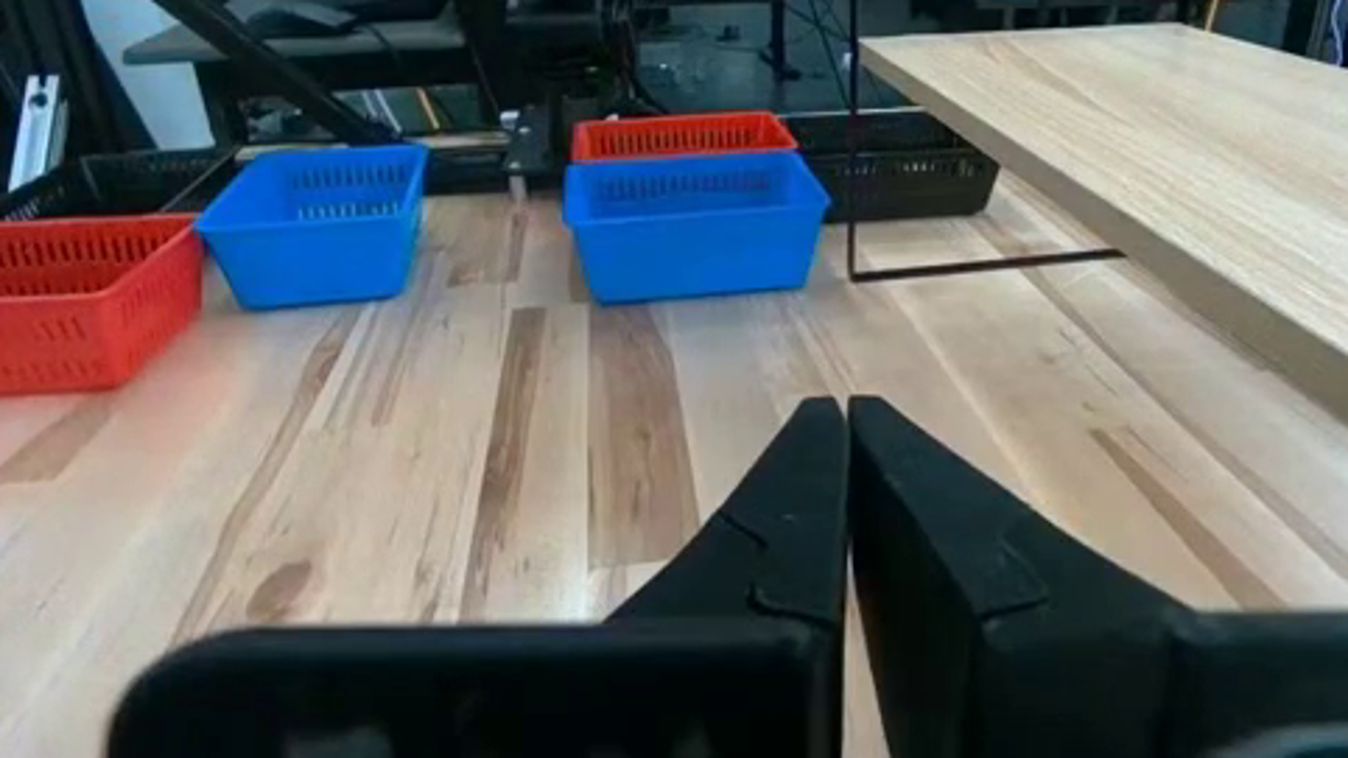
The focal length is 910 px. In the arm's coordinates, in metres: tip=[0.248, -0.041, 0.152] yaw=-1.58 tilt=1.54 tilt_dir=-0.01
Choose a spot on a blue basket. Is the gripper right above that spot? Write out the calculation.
Blue basket: at (694, 225)
Going straight down, the gripper lands: below the picture
Offset right in the picture ≈ -0.052 m
Offset up in the picture ≈ 0.407 m
Picture right, in the arm's axes = (cos(yaw), sin(yaw)) = (cos(-1.58), sin(-1.58)) = (-0.009, -1.000)
Picture up, in the arm's axes = (-sin(yaw), cos(yaw)) = (1.000, -0.009)
Move = offset right × picture right + offset up × picture up = -0.052 × (-0.009, -1.000) + 0.407 × (1.000, -0.009) = (0.407, 0.048) m
Goal = tip + move = (0.248, -0.041) + (0.407, 0.048) = (0.655, 0.007) m
Length of the move = √(0.407² + 0.048²) = 0.410 m
Lined up (within 0.02 m)? 0.410 ≥ 0.02, so no
